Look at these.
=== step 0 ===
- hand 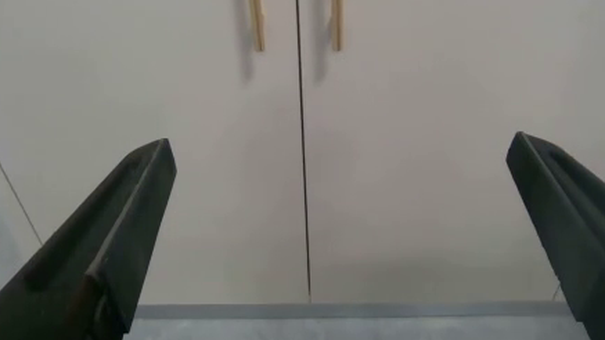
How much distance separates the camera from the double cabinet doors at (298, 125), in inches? 21.2
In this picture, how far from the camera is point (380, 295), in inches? 28.4
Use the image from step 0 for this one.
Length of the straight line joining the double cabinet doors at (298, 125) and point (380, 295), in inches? 13.3
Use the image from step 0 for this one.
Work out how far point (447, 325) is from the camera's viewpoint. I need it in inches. 31.9
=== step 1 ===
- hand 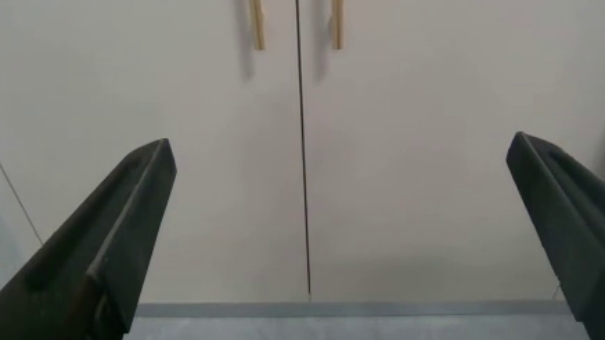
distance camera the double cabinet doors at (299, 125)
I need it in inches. 21.3
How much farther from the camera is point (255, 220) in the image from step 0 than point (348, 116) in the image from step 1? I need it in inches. 3.9
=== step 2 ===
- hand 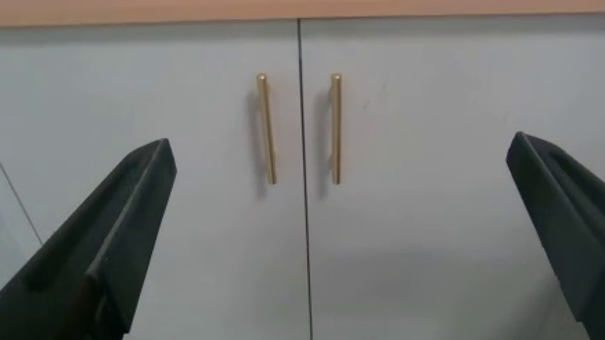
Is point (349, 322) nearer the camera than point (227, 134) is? no
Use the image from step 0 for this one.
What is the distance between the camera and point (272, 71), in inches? 19.6
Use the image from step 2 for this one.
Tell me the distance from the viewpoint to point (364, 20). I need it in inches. 18.0
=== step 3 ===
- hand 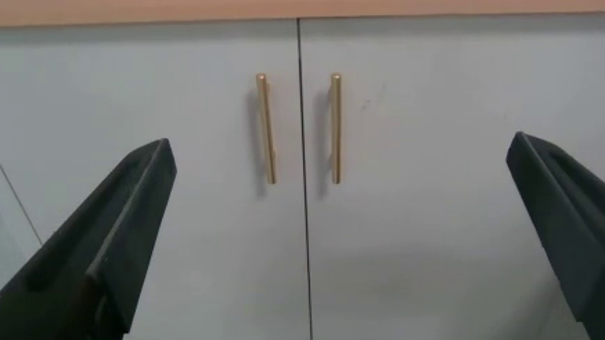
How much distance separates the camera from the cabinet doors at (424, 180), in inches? 22.9
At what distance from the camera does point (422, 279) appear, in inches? 27.6
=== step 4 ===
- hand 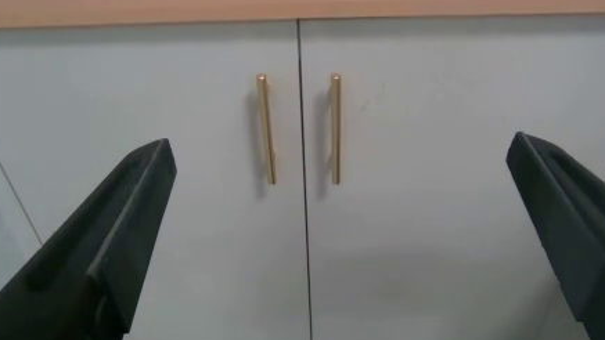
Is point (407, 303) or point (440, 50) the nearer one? point (440, 50)
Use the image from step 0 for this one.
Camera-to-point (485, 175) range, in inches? 22.7
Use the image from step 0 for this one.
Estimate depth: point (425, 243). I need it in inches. 25.7
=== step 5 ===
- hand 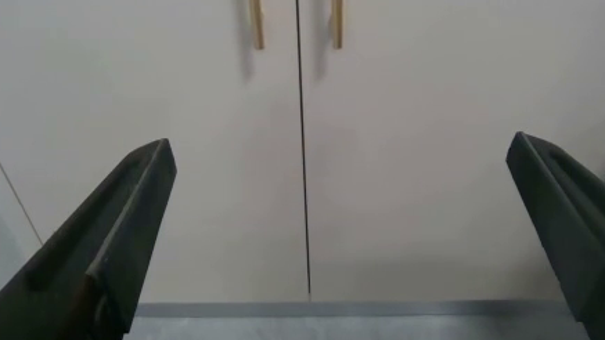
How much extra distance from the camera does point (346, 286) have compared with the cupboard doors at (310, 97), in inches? 7.8
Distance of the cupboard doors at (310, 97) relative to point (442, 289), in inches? 15.7
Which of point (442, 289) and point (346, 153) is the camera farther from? point (442, 289)
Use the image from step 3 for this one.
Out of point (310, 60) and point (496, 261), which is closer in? point (310, 60)
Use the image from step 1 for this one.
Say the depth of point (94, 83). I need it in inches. 20.2
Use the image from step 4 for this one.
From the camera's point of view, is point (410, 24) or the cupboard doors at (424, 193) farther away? cupboard doors at (424, 193)
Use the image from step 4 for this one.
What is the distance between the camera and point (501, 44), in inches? 18.5
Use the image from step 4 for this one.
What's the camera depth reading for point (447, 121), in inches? 20.8
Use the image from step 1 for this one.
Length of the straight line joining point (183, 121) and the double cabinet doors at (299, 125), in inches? 5.4
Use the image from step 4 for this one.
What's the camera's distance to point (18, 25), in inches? 18.4
